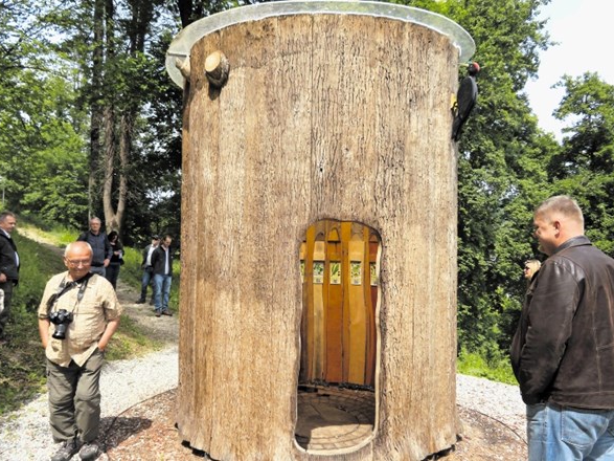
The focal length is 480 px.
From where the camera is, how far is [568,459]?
2538 millimetres

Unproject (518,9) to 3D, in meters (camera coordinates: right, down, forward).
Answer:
(7.77, -8.10, 17.70)

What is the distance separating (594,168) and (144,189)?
56.9 ft

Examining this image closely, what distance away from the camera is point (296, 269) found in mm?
3501

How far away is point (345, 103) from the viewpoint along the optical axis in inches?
139

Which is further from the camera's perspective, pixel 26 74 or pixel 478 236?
pixel 478 236

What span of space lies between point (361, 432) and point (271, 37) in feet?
11.9

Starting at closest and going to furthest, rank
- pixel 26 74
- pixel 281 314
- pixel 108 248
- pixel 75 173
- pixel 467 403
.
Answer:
pixel 281 314 < pixel 467 403 < pixel 108 248 < pixel 26 74 < pixel 75 173

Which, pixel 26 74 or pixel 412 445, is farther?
pixel 26 74

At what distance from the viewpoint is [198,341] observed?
382cm

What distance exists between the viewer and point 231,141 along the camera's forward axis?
364cm

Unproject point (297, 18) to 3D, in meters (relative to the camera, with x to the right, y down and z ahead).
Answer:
(-0.07, -1.56, 3.50)

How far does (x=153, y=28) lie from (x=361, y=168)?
1343 cm

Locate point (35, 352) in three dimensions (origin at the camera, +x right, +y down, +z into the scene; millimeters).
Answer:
(-3929, 1760, 6814)

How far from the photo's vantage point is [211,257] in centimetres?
372

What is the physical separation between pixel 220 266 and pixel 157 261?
23.9 feet

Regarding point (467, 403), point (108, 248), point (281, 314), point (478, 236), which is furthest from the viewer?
point (478, 236)

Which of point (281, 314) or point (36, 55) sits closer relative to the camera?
point (281, 314)

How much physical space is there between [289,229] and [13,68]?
12805mm

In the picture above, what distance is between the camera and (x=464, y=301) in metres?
15.6

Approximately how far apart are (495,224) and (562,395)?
13754 mm

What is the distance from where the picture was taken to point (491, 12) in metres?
16.9

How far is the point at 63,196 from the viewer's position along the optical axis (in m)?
27.5
